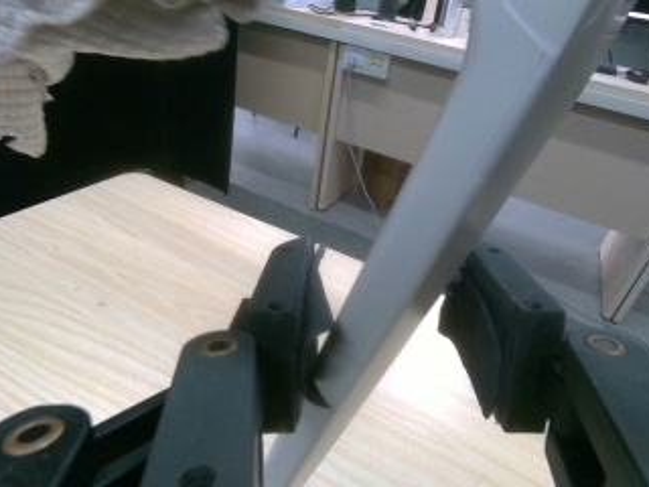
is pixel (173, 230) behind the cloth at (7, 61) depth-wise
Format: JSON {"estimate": true}
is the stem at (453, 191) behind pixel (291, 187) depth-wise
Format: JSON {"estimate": false}
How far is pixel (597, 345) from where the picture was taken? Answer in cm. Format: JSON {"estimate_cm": 7.0}
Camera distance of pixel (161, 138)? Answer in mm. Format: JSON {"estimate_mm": 1250}
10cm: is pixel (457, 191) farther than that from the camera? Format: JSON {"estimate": false}
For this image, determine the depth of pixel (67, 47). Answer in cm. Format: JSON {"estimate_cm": 9.4}
